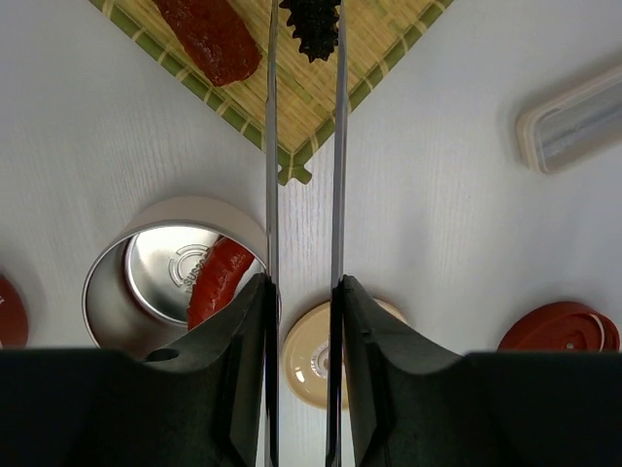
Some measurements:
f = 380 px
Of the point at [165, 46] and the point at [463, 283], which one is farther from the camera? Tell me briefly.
The point at [463, 283] sits farther back.
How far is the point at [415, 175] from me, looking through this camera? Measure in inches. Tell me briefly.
It's 11.0 inches away.
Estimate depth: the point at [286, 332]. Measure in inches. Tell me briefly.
It's roughly 12.3 inches from the lens.
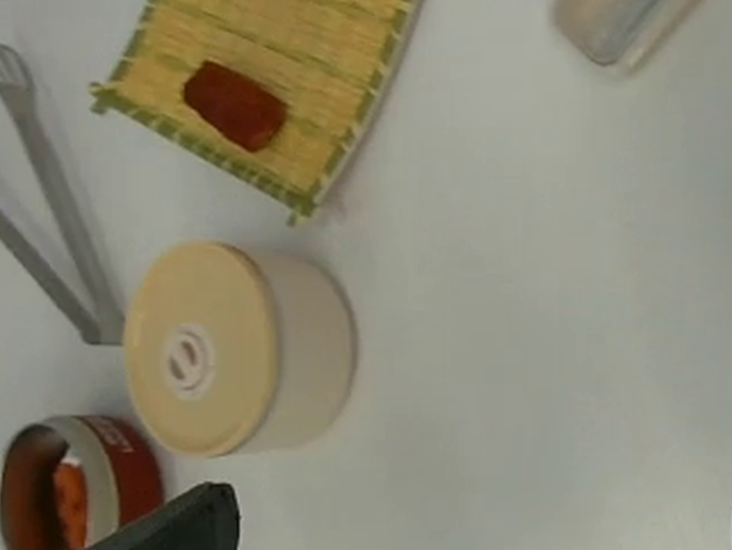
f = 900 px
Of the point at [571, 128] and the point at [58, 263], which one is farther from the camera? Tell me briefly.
The point at [58, 263] sits farther back.
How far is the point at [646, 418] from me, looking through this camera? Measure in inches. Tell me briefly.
It's 15.5 inches away.
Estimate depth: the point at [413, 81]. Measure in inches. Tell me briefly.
It's roughly 19.5 inches from the lens.
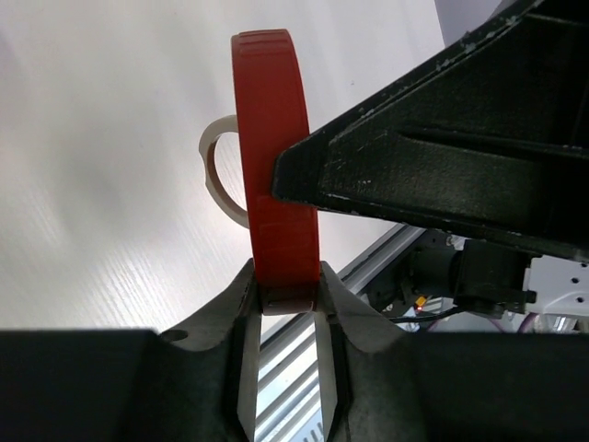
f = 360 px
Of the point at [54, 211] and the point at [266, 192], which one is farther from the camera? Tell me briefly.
The point at [54, 211] sits farther back.
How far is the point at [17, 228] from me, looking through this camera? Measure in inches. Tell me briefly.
It's 8.8 inches away.
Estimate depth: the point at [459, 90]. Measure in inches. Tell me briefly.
It's roughly 3.5 inches from the lens.
